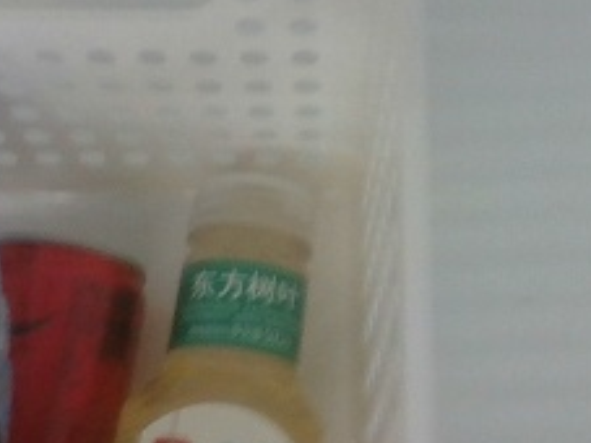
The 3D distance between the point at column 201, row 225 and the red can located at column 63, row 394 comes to 0.065 m.
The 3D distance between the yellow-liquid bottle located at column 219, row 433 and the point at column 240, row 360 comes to 0.027 m.
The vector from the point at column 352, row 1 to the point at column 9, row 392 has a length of 0.141 m.
